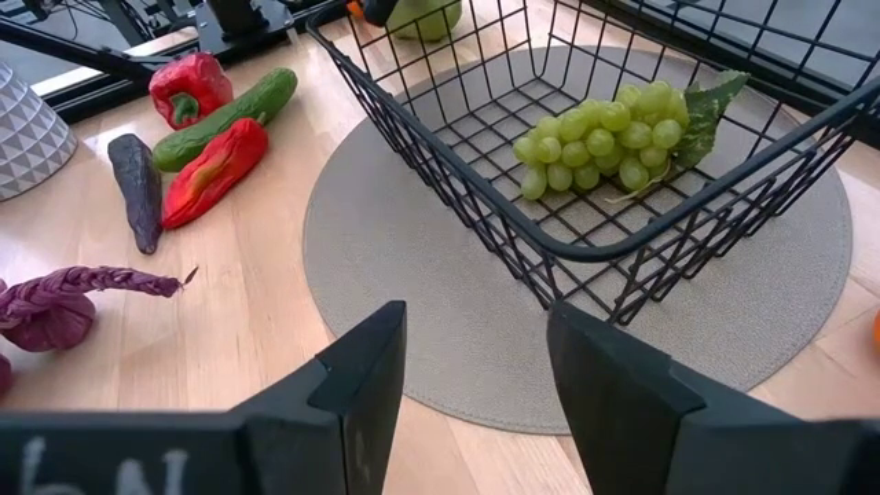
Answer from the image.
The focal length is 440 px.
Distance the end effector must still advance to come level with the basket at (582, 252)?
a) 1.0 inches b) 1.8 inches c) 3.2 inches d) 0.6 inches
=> a) 1.0 inches
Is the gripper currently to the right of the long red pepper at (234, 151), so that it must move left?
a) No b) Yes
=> b) Yes
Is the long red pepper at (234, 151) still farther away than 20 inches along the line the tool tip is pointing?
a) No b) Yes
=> a) No
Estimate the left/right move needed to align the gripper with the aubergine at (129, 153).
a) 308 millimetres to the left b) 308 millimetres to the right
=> a) 308 millimetres to the left
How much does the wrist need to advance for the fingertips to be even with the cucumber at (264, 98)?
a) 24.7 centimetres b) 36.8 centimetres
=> b) 36.8 centimetres
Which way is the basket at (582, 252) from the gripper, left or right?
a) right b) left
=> a) right
